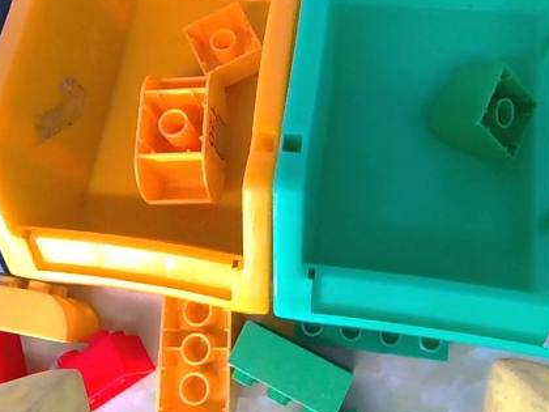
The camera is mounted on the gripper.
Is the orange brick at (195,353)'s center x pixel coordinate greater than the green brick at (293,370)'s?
no

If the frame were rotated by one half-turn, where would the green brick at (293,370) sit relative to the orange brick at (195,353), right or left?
left

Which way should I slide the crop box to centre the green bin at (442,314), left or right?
right

